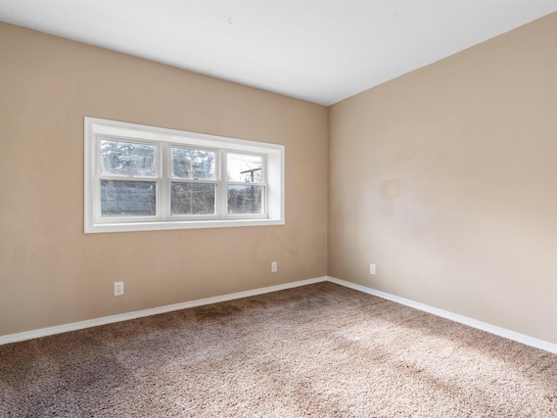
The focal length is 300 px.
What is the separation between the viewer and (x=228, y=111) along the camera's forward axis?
3.43 m

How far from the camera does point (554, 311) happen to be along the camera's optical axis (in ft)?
7.04

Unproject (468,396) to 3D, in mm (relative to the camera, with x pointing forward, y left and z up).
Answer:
(1666, -1070, -1057)

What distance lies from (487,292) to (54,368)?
10.8 ft

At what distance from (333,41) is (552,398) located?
2.86 metres

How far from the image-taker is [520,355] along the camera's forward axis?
2091 mm

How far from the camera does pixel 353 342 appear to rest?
2.38 m

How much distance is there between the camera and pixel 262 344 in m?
2.37

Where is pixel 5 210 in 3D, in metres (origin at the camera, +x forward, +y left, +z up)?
(2.40, 2.09, -0.01)

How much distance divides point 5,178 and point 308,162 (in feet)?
10.00

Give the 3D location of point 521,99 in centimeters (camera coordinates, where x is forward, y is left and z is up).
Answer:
(230, -190, 86)

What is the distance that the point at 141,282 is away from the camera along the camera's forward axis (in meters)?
2.94

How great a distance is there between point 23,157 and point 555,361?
4175 mm

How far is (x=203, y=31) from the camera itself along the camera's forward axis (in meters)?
2.48

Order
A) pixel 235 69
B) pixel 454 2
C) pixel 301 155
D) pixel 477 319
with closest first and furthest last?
pixel 454 2
pixel 477 319
pixel 235 69
pixel 301 155

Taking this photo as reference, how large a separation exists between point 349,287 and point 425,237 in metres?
1.24

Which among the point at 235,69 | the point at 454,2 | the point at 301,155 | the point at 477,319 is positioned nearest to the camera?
the point at 454,2

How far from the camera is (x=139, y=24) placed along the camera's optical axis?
94.8 inches

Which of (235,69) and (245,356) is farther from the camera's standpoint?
(235,69)

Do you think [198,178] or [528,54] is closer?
[528,54]

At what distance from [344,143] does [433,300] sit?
2150mm

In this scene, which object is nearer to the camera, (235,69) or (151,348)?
(151,348)

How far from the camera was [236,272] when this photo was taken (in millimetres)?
3515
